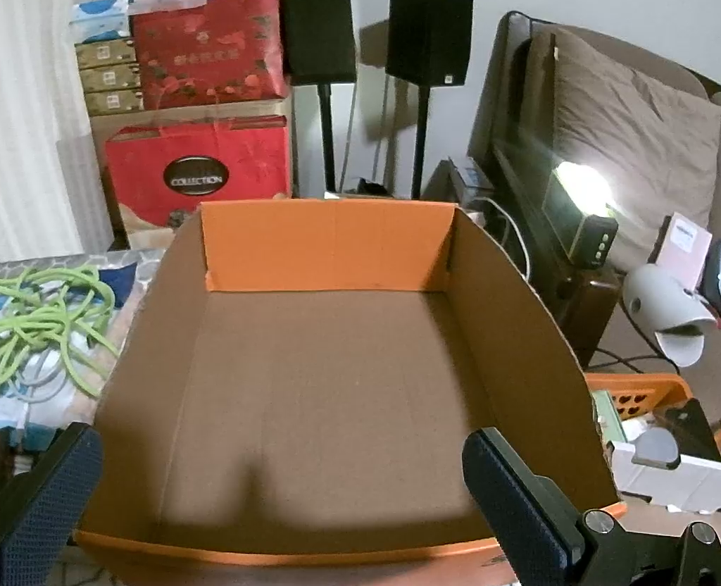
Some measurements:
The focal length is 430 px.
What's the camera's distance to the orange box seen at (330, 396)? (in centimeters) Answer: 31.6 cm.
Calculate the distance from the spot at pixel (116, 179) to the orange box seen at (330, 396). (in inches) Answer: 24.5 in.
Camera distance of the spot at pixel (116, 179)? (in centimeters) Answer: 67.9 cm.
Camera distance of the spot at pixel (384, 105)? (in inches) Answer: 43.8 in.
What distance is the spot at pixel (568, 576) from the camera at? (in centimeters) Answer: 6.0 cm.
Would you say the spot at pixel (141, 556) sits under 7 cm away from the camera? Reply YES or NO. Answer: NO.
